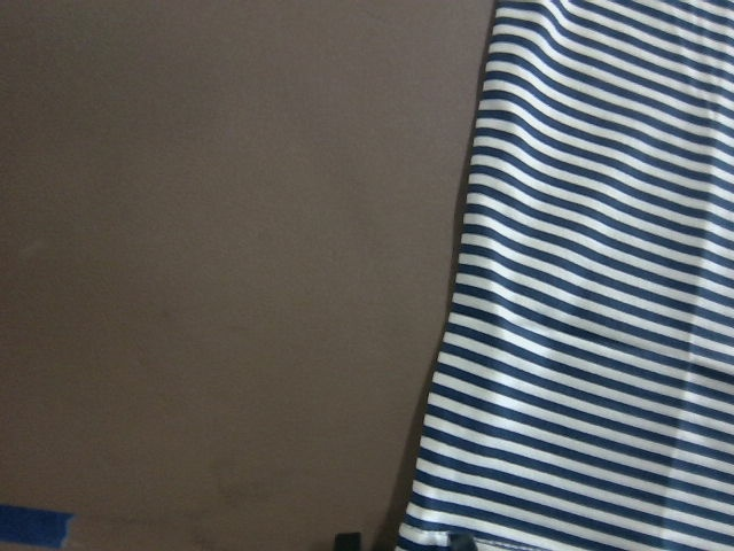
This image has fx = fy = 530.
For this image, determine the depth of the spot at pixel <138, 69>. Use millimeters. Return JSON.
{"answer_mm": 165}
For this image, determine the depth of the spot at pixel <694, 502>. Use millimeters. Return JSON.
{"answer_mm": 174}
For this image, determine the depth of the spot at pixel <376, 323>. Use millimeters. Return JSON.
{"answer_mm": 167}
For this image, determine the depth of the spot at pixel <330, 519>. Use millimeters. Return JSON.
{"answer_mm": 160}
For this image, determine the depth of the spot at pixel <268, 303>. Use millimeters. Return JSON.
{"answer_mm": 164}
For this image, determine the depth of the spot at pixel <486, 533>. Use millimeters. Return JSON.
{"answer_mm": 163}
